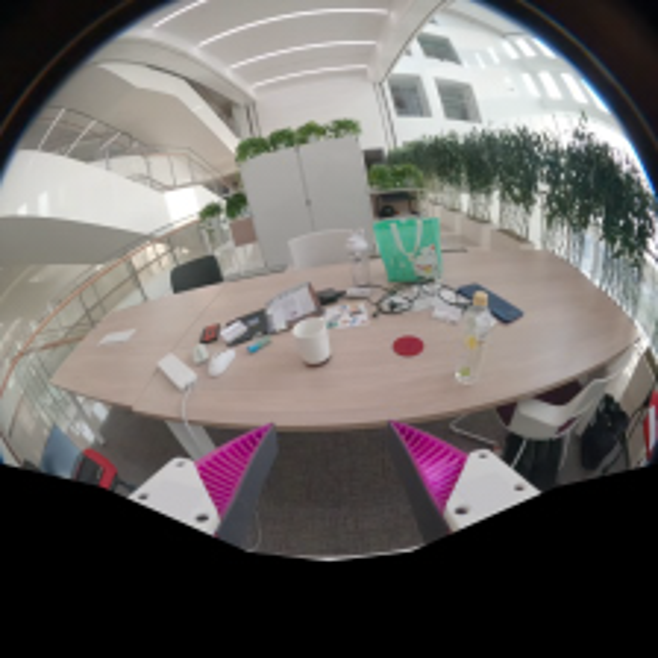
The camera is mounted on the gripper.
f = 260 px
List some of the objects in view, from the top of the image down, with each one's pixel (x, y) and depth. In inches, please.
- white chair: [330, 245], 55.2 in
- clear plastic bottle: [356, 248], 37.7 in
- green tote bag: [409, 251], 37.3 in
- black chair: [204, 271], 70.6 in
- dark blue notebook: [500, 306], 29.3 in
- clear plastic bottle: [477, 324], 17.8 in
- white mug: [312, 336], 25.3 in
- red round coaster: [409, 345], 27.4 in
- white computer mouse: [218, 362], 28.9 in
- white power adapter: [177, 371], 28.7 in

